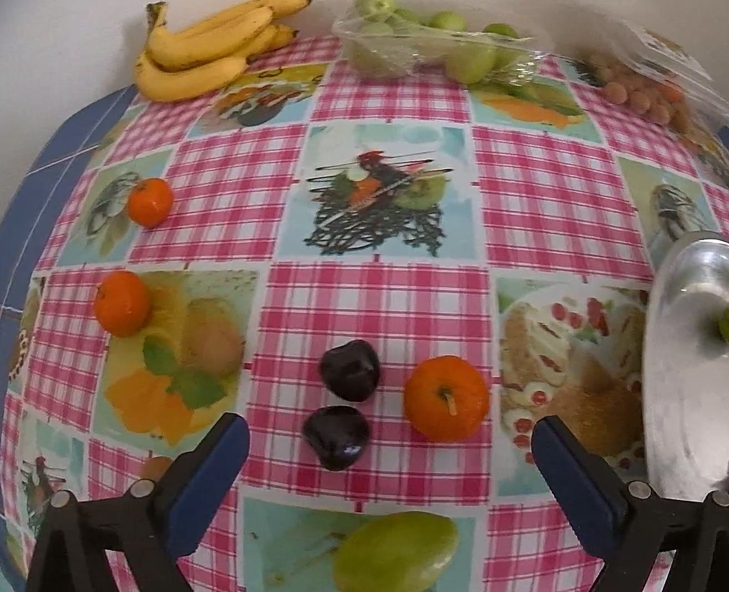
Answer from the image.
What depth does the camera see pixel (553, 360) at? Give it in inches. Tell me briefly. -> Seen from the camera, pixel (553, 360) lies at a depth of 6.0 inches.
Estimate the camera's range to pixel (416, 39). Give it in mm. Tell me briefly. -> Relative to the camera, pixel (416, 39) sits at a depth of 203 millimetres.
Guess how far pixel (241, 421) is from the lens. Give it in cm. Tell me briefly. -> Pixel (241, 421) has a depth from the camera of 9.9 centimetres.
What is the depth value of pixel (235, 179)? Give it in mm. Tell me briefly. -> Relative to the camera, pixel (235, 179) sits at a depth of 221 millimetres.
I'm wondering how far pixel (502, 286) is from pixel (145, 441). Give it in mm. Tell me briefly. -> The segment joining pixel (145, 441) and pixel (502, 286) has a length of 218 millimetres.
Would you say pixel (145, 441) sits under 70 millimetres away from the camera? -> No.
